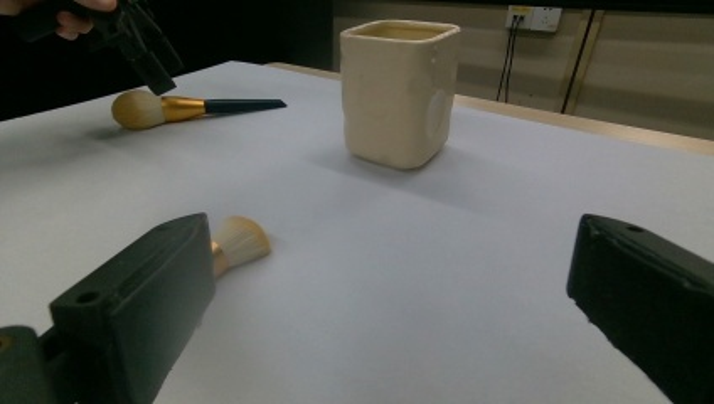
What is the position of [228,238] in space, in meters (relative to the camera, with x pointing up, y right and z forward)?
(-0.023, -0.077, 0.220)

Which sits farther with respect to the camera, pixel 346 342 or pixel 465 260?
pixel 465 260

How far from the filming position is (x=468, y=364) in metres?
0.17

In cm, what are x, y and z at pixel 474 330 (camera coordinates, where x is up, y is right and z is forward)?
(-6.7, 6.1, 18.7)

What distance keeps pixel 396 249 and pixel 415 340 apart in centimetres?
6.8

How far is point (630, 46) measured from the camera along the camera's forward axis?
1171mm

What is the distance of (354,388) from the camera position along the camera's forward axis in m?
0.17

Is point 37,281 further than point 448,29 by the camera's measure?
No

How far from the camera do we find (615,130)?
0.43 meters

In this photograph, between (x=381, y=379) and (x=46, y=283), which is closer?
(x=381, y=379)

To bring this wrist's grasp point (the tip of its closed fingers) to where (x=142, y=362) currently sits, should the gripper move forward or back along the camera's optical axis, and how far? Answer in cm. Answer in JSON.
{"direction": "back", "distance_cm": 5.2}

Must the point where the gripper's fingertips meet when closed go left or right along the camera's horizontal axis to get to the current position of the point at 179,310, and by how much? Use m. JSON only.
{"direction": "left", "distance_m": 0.044}

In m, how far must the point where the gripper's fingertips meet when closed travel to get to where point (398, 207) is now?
0.17

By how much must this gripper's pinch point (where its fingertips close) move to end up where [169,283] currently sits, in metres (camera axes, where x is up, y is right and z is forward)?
(-0.009, -0.044, -0.045)

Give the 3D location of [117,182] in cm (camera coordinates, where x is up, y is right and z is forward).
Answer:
(1.6, -21.2, 32.2)

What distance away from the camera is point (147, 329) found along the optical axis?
0.06 metres

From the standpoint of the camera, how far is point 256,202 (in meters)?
0.29

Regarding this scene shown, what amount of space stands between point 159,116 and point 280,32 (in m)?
1.00

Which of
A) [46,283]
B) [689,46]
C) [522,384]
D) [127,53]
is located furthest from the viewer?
[689,46]

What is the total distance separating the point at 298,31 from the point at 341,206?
1.25 m

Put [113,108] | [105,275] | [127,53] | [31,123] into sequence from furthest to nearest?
[31,123], [113,108], [127,53], [105,275]

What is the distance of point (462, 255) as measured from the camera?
233mm

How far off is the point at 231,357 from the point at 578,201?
0.26 metres

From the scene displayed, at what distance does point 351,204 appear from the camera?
0.28 metres

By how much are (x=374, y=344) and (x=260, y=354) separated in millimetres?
57

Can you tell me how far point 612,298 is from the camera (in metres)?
0.08

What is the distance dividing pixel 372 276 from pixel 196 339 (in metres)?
0.10
